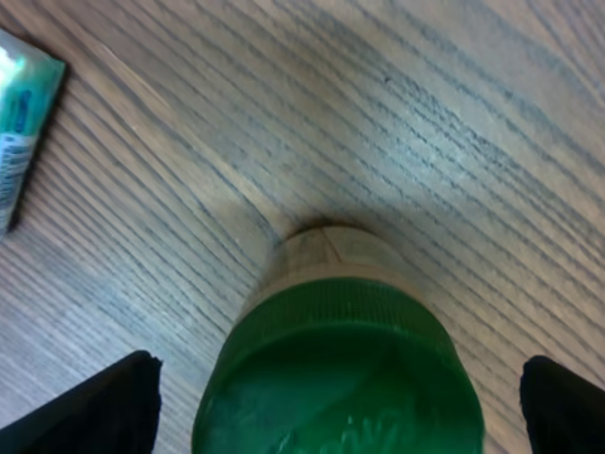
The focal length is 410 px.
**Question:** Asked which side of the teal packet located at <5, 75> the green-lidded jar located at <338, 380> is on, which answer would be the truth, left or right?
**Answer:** right

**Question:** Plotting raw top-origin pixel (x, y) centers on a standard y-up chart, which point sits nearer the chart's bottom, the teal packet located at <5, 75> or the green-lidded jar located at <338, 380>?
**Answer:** the teal packet

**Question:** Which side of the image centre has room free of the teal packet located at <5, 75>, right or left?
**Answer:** right

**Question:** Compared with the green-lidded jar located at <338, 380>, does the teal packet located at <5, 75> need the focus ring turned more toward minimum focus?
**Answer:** no

